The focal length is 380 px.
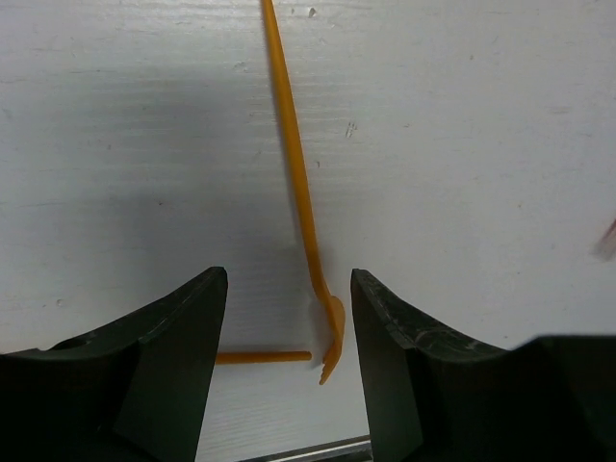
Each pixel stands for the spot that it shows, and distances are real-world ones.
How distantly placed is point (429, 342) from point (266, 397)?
162 millimetres

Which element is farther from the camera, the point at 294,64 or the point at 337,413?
the point at 337,413

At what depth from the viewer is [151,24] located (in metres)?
0.124

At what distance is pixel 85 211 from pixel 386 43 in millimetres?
133

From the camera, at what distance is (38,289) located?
0.156 metres

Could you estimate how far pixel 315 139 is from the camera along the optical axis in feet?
0.505

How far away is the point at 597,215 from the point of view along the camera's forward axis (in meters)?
0.208

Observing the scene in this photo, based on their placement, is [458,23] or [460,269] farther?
[460,269]

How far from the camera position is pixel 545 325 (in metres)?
0.242

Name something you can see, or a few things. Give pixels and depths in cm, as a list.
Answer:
- orange fork (296, 183): 15.8 cm

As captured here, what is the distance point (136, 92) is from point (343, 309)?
0.446 ft

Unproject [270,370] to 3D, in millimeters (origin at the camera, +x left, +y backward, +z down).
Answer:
(16, -206, 74)

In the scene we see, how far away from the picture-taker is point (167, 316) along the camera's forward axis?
0.308 feet

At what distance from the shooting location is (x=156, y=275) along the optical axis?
165 mm

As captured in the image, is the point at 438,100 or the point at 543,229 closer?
the point at 438,100

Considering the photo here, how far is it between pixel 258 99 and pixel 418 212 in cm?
9.1

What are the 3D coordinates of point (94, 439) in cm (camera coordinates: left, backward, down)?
(3.4, -6.2, 3.4)

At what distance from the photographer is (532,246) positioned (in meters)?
0.207
